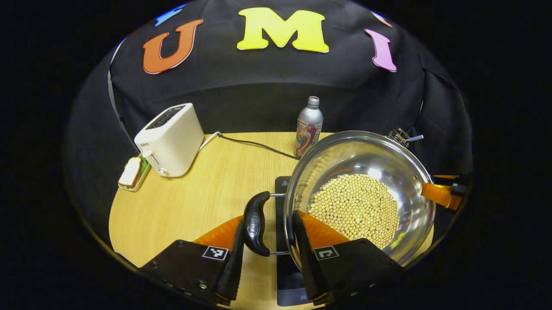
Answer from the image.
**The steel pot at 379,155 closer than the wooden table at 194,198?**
yep

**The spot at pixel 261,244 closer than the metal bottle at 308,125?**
yep

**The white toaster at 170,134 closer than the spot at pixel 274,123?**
yep

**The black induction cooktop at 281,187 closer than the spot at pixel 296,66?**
yep

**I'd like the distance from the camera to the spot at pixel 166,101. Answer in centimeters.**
The camera is 41.0 cm from the spot at pixel 166,101.

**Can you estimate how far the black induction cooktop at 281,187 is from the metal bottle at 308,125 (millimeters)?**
They're about 169 mm apart.

